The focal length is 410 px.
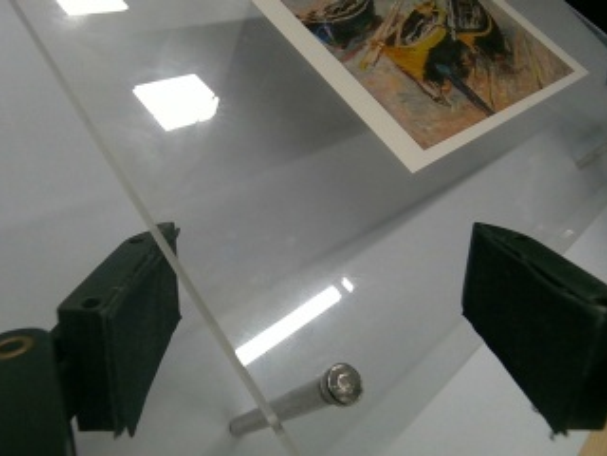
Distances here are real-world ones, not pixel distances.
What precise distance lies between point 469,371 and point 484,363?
0.035 ft

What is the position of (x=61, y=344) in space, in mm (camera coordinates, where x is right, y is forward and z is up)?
(-38, 62, -18)

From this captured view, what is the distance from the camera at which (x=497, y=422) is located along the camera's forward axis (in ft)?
0.56

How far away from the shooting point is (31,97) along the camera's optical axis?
14.0 cm

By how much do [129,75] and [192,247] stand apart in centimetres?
8.1

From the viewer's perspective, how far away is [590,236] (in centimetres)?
26.5

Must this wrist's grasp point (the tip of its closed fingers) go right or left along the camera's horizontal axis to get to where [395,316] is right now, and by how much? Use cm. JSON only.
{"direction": "right", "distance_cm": 3.4}

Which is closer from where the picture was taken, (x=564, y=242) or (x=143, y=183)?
(x=143, y=183)

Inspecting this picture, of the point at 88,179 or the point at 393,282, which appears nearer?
the point at 88,179

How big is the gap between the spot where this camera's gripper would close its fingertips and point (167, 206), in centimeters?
5.8

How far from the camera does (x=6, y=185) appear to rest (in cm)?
12.4

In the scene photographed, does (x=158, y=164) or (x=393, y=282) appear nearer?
(x=158, y=164)

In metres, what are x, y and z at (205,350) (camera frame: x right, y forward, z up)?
(-0.032, 0.130, -0.039)

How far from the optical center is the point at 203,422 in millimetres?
121

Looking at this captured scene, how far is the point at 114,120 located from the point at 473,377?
6.92 inches

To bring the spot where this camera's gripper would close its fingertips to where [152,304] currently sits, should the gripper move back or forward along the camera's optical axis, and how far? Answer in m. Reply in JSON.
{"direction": "back", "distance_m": 0.035}

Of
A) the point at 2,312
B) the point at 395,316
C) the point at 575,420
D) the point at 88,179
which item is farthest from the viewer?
the point at 395,316

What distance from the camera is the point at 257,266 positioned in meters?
0.15

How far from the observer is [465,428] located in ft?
0.53

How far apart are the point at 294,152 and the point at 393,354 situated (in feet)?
0.31

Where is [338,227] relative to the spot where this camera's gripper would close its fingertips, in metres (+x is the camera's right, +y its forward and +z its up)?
(0.012, 0.065, 0.007)

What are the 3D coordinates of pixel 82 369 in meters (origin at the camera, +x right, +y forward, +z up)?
(-0.035, 0.062, -0.022)

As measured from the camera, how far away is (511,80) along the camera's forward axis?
7.82 inches

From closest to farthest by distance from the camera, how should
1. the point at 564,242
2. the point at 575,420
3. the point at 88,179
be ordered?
the point at 575,420 < the point at 88,179 < the point at 564,242

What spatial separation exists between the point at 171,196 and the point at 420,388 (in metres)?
0.12

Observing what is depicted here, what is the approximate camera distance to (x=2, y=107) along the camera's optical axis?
134 millimetres

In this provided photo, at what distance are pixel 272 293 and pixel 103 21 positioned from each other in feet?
0.44
